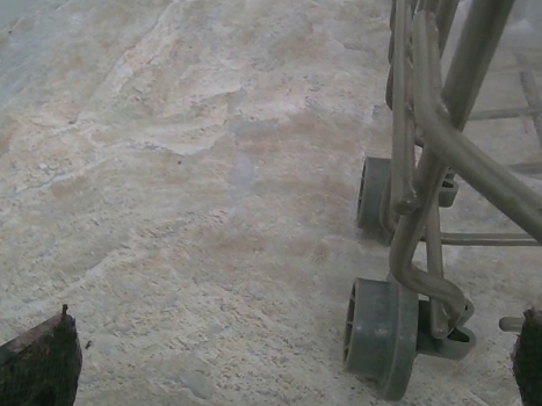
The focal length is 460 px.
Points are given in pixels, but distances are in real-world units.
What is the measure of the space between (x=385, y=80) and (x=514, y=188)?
19.8 centimetres

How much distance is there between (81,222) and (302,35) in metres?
0.174

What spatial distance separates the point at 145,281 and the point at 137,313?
1.2cm

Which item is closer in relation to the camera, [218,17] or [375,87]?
[375,87]

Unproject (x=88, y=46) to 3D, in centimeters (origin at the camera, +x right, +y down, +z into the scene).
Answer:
(-10.6, -9.1, 26.4)

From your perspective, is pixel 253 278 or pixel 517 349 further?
pixel 253 278

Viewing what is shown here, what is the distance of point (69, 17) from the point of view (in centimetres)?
28.8

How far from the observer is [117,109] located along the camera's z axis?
22.5 cm

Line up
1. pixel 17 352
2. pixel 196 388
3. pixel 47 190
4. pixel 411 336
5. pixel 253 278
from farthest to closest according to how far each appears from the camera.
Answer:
pixel 47 190 → pixel 253 278 → pixel 196 388 → pixel 411 336 → pixel 17 352

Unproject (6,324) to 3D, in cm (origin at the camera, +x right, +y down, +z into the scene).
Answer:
(-8.5, 3.9, 15.1)

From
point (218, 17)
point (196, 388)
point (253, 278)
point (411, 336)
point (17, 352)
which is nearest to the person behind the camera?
point (17, 352)

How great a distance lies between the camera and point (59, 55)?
0.850 feet

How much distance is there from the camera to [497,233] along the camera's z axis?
0.172 m

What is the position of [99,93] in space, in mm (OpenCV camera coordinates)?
(-88, -56, 235)

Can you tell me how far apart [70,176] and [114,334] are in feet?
0.257

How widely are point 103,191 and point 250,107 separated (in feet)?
0.269

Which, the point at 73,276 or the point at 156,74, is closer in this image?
the point at 73,276

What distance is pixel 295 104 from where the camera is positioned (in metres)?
0.229

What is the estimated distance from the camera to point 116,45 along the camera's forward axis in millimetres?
266

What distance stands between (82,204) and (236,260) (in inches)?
2.68

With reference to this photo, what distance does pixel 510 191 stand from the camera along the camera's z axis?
6.0 centimetres

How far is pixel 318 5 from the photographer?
30.4 cm

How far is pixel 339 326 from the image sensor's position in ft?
0.491
